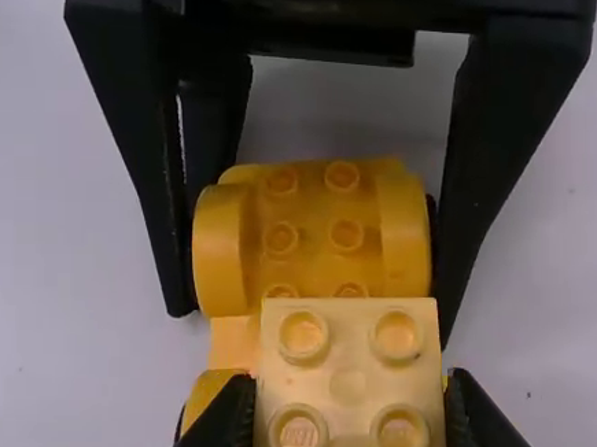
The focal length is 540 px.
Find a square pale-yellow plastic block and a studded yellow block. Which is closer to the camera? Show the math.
Square pale-yellow plastic block: at (350, 443), depth ≈ 8.6 cm
Studded yellow block: at (310, 228), depth ≈ 13.3 cm
Depths: 8.6 < 13.3
Closer to the camera: square pale-yellow plastic block
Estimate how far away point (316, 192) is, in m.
0.135
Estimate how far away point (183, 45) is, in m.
0.124
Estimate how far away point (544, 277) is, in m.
0.151
